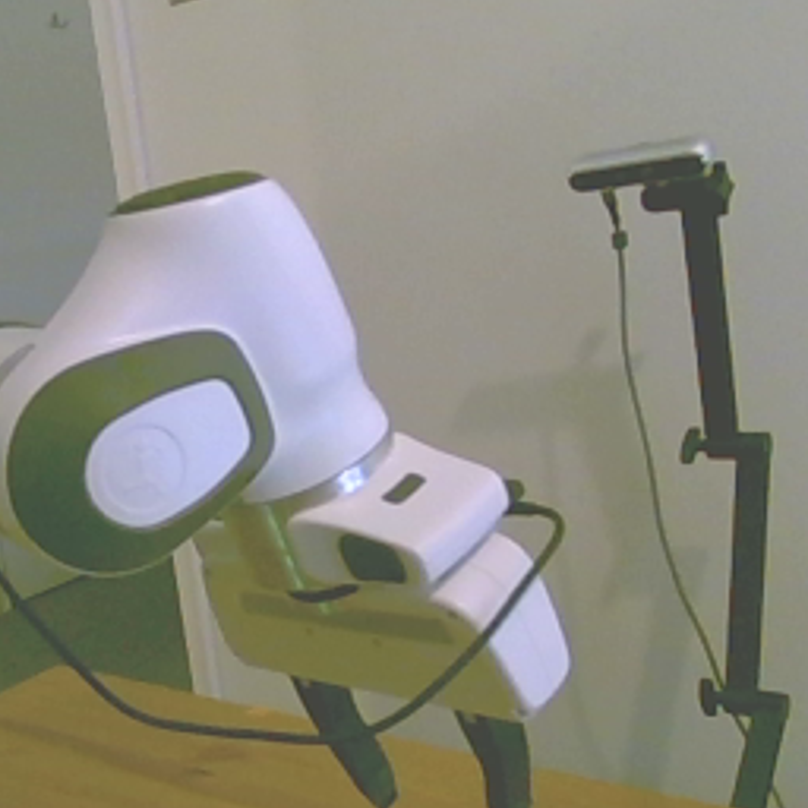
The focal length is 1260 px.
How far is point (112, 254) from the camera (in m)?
0.499
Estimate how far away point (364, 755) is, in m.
0.670
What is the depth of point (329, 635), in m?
0.607
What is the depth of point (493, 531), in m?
0.537
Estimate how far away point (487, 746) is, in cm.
58.2
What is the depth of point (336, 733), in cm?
66.9
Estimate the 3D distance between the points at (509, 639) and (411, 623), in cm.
5.3
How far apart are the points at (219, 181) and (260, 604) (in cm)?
22.6
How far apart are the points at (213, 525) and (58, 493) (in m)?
0.189
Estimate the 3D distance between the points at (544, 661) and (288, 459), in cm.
13.9
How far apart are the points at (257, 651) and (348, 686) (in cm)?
5.1
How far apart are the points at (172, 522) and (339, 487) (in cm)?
8.7
